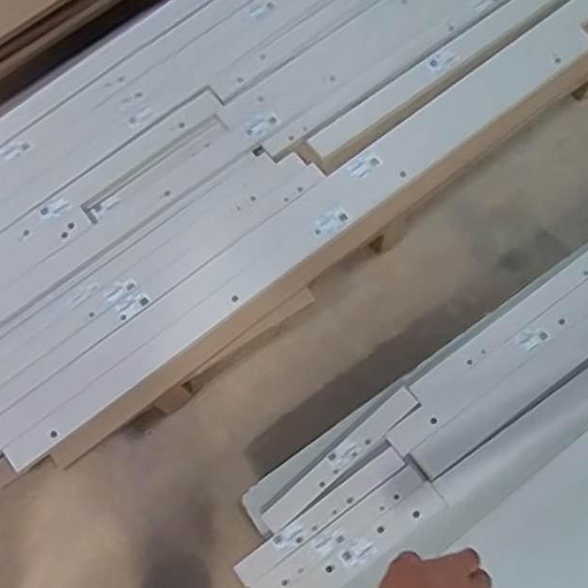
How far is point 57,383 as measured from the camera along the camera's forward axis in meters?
1.229

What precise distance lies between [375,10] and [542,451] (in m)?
0.885

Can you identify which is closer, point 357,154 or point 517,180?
point 357,154

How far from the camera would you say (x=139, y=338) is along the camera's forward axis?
1.235 meters

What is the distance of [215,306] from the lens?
4.037 ft

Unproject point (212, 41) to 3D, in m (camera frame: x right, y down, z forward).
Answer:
(-0.156, -0.489, 1.383)

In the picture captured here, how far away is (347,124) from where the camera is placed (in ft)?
4.294

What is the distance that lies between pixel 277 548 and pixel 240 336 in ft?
1.222

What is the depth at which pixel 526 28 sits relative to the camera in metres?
1.335

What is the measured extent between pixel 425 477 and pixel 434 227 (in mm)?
542

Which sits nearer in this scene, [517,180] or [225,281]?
[225,281]

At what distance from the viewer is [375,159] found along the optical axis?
4.203ft

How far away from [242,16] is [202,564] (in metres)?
1.060

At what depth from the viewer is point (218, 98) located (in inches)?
53.22

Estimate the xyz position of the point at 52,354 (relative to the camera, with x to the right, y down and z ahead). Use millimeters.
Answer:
(-430, 110, 1245)

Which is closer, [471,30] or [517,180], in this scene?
[471,30]

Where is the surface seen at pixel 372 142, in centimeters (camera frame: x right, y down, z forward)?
(14.5, -27.9, 129.5)

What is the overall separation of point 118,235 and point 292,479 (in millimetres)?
549

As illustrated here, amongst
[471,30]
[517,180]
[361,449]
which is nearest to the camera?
[361,449]

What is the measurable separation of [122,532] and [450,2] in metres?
1.205

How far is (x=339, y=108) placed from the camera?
1318 mm

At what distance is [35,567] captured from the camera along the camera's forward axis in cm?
132.1

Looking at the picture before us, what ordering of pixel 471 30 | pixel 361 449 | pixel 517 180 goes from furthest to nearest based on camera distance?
pixel 517 180, pixel 471 30, pixel 361 449
